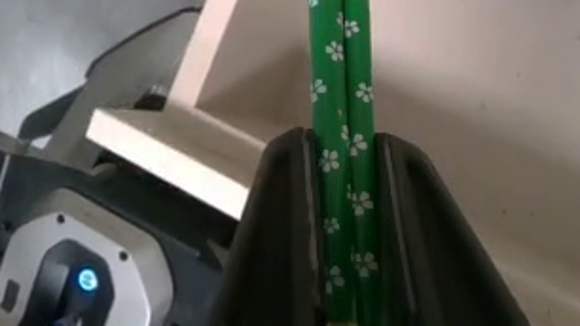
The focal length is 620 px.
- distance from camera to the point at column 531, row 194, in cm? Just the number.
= 44.0
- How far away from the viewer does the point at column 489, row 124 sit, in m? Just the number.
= 0.447
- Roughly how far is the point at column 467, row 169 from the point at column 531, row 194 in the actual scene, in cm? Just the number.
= 4.8
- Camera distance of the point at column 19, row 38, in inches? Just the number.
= 42.3
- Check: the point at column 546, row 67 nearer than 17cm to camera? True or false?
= False
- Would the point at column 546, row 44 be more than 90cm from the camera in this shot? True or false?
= False
